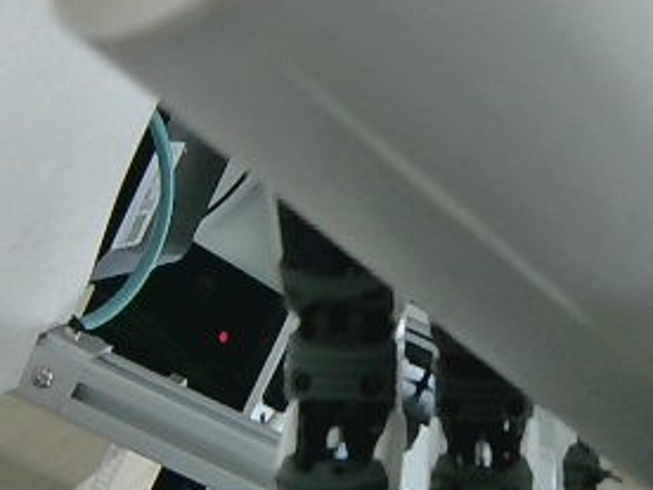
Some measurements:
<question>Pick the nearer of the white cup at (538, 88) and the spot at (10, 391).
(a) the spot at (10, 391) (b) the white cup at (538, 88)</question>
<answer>(b) the white cup at (538, 88)</answer>
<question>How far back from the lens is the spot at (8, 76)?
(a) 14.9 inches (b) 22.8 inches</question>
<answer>(a) 14.9 inches</answer>
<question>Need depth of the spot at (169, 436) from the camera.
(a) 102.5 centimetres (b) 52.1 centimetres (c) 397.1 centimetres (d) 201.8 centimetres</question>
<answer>(b) 52.1 centimetres</answer>
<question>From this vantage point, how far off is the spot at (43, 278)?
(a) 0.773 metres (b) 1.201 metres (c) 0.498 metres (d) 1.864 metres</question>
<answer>(c) 0.498 metres</answer>
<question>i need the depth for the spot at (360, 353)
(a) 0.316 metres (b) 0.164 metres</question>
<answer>(b) 0.164 metres</answer>
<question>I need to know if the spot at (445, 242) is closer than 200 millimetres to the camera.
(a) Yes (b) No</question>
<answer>(a) Yes</answer>
